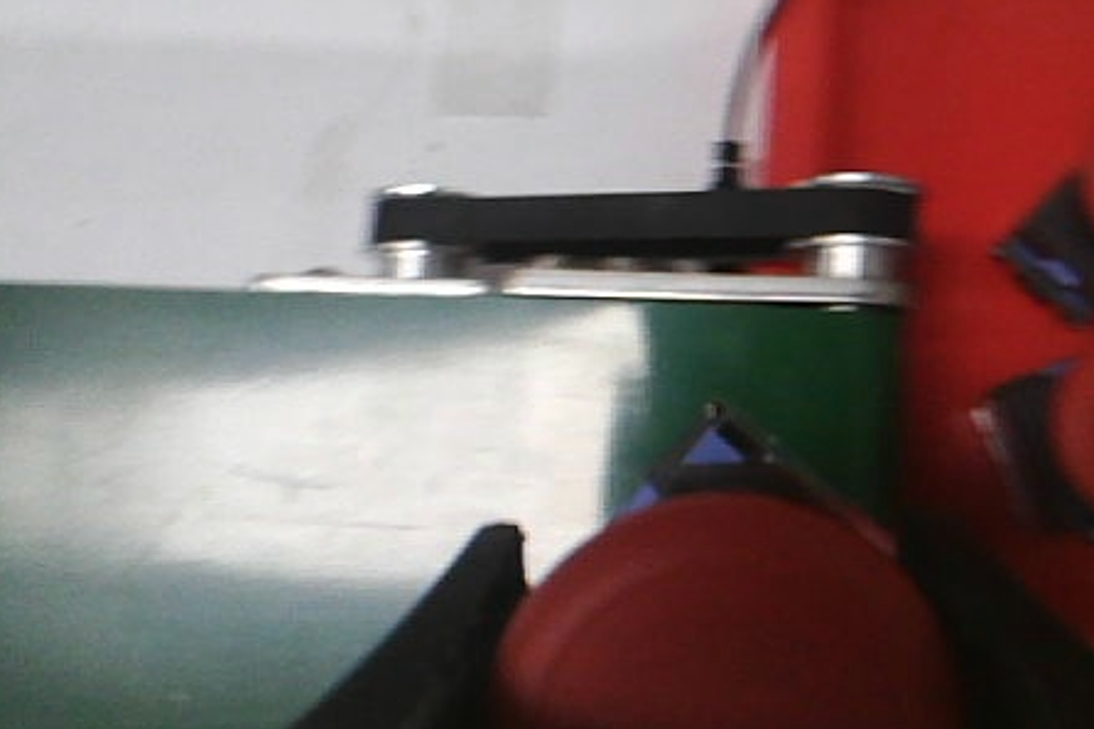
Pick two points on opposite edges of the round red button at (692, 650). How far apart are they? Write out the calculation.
True span ≈ 3.3 cm
Endpoints: (501, 650), (950, 650)
Span in pixels = 950 − 501 = 449 px
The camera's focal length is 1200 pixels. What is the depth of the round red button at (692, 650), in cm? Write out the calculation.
Distance from the camera = focal length × true span / span in pixels = 1200 × 3.3 / 449 = 8.8 cm
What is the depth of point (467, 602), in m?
0.095
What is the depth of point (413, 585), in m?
0.225
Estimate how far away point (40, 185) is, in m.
0.310
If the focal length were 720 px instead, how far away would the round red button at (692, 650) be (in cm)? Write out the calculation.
Distance from the camera = focal length × true span / span in pixels = 720 × 3.3 / 449 = 5.3 cm
